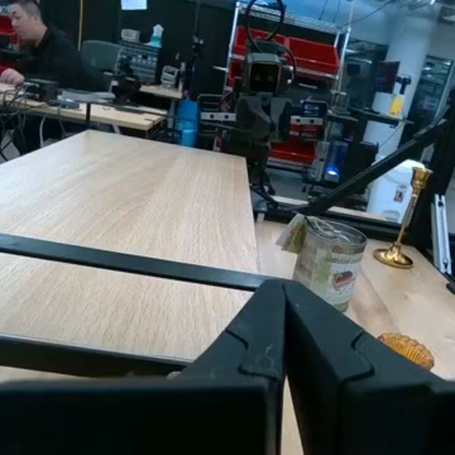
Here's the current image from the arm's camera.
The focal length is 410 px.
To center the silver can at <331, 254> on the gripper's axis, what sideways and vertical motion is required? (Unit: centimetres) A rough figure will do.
right by 9 centimetres; down by 13 centimetres
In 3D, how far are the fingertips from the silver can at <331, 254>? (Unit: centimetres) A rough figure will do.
approx. 37 centimetres
